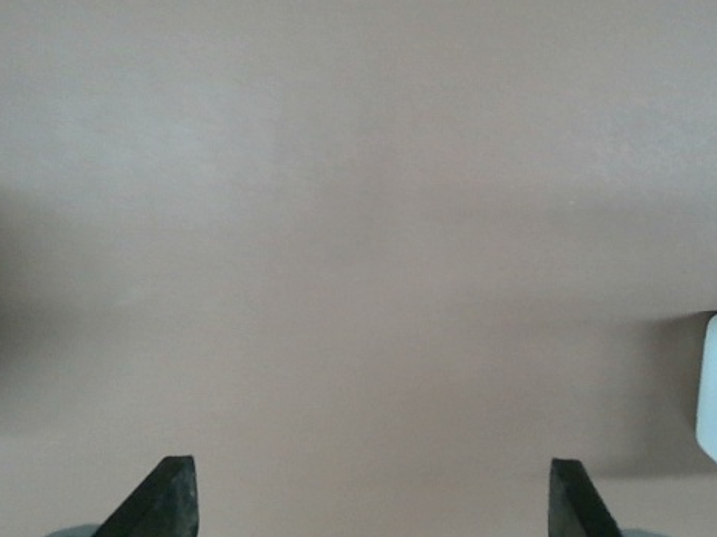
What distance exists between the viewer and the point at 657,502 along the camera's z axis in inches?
22.89

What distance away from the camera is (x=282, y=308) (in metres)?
0.569

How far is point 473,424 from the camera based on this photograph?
57.8cm

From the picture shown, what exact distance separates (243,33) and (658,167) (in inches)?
15.46

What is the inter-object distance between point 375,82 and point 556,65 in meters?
0.163

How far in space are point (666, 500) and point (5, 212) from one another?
2.273 feet

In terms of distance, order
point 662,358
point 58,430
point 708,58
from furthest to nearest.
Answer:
point 58,430, point 662,358, point 708,58

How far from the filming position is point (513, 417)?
575mm

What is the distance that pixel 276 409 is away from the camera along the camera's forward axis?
585mm

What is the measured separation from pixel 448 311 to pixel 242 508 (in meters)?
0.283

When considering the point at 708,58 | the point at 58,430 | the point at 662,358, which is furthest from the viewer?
the point at 58,430

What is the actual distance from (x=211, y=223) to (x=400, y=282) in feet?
0.593

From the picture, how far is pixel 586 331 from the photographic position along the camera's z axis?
0.558m

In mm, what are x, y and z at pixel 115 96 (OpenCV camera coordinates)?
(-213, -151, 547)

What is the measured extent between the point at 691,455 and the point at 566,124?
354 mm

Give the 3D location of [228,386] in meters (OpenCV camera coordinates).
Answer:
(-0.123, 0.112, 0.584)

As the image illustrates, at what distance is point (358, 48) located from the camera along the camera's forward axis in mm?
529

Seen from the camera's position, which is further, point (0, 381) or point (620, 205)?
point (0, 381)

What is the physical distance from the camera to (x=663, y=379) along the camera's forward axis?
1.842ft

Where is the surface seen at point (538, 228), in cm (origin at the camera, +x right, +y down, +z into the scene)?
(16.7, -3.7, 54.6)

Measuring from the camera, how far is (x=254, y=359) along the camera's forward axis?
0.579 metres

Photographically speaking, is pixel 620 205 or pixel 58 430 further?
pixel 58 430

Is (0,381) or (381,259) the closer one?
(381,259)
